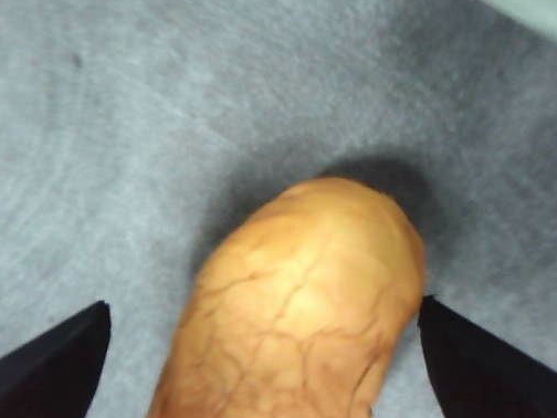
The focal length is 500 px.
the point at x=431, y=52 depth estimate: 13.6cm
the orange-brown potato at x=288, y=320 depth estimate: 10.3cm
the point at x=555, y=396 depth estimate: 8.0cm
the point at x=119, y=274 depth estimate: 15.5cm
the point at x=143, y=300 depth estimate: 15.5cm
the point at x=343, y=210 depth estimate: 10.9cm
